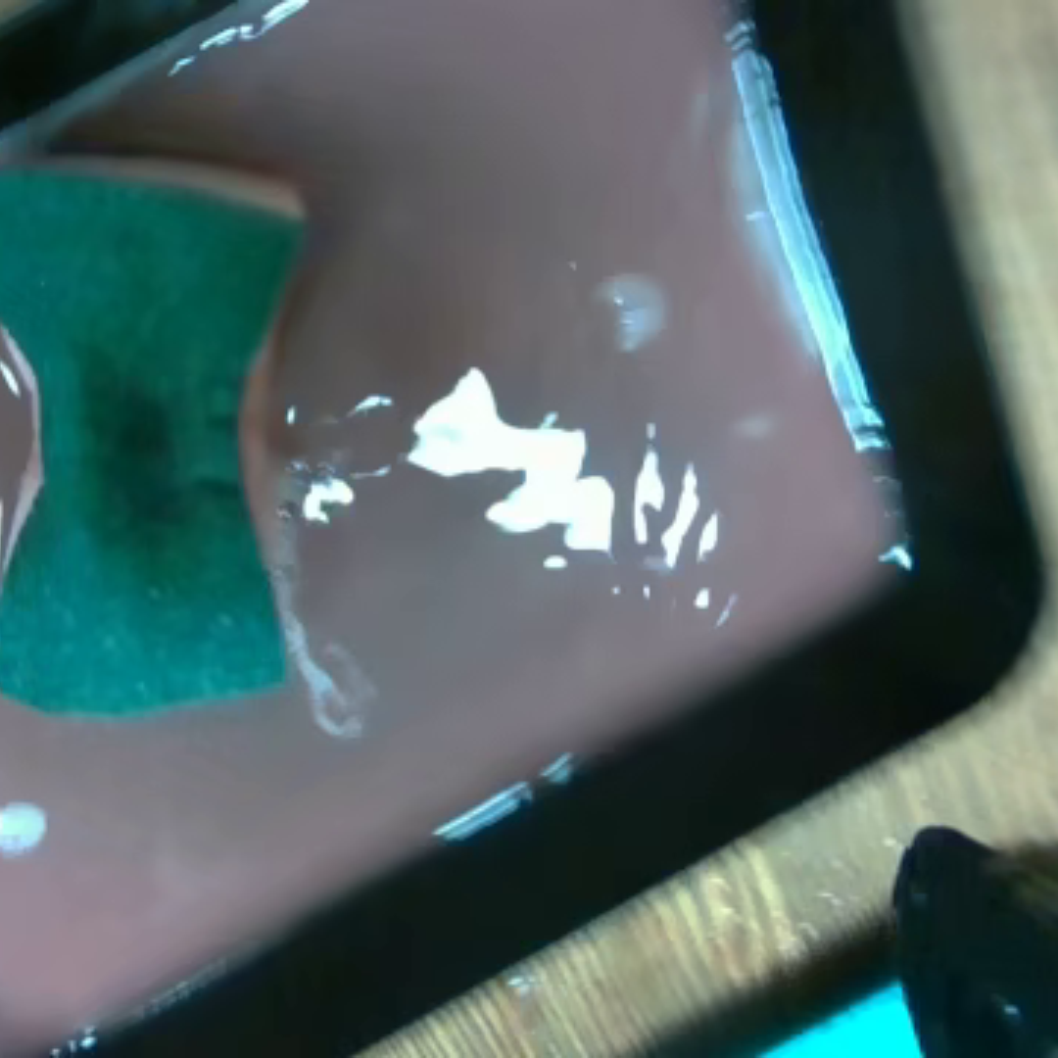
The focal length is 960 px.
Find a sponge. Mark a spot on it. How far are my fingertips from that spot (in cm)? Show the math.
Where the fingertips would meet: at (421, 870), depth ≈ 9.5 cm
Sponge: at (127, 265), depth ≈ 14.5 cm
Ahead = object depth − fingertip depth = 14.5 − 9.5 = 5.0 cm
Right of the fingertips ≈ -4.5 cm
Down from the fingertips ≈ -7.4 cm
Distance = √(ahead² + right² + down²) = √(5.0² + (-4.5)² + (-7.4)²) = 10.0 cm
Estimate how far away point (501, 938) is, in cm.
19.8
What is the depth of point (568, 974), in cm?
25.2
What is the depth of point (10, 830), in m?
0.201
